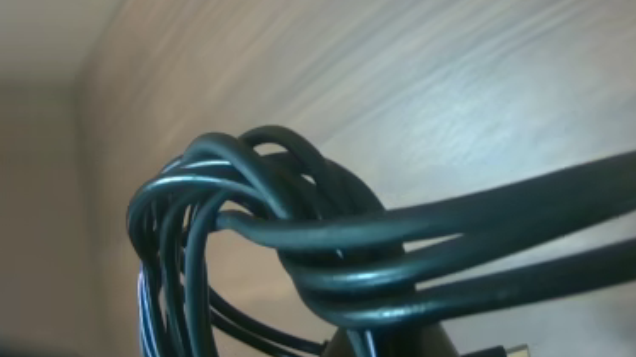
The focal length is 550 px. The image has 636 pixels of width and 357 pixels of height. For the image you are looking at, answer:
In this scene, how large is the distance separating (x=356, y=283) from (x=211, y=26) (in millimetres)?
477

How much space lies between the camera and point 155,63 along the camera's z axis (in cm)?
63.6

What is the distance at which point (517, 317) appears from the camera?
0.909 feet

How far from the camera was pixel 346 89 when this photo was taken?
37.2cm

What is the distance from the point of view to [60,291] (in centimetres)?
83.8

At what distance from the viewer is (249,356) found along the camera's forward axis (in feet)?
1.677

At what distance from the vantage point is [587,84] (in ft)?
0.763

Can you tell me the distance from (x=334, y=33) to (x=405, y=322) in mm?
322

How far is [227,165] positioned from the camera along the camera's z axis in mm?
109

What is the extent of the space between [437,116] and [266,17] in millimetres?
199

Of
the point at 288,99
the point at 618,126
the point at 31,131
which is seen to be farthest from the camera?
the point at 31,131

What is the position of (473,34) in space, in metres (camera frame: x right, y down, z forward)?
(0.083, -0.076, 0.281)

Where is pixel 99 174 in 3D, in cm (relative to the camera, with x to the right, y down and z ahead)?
(-30.2, -0.8, 82.2)

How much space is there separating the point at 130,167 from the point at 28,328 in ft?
0.912

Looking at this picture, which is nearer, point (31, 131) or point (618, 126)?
point (618, 126)

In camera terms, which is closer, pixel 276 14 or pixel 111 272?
pixel 276 14

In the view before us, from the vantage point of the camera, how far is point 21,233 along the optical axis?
2.727ft

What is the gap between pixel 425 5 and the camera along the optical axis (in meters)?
0.306

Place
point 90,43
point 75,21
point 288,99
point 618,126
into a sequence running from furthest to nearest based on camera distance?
point 90,43
point 75,21
point 288,99
point 618,126

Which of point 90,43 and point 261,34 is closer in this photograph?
point 261,34

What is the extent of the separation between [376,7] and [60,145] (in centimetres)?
68.2

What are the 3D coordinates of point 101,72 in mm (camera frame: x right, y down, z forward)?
(-292, -147, 792)

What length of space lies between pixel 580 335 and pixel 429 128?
13.5 centimetres
